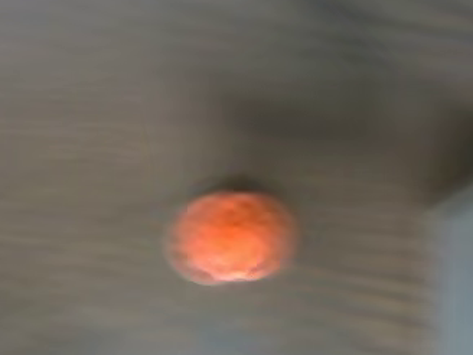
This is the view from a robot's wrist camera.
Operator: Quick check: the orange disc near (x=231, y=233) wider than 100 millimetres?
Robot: no
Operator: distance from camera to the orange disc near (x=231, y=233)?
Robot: 27.0 centimetres
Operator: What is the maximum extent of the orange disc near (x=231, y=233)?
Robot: 7.9 centimetres
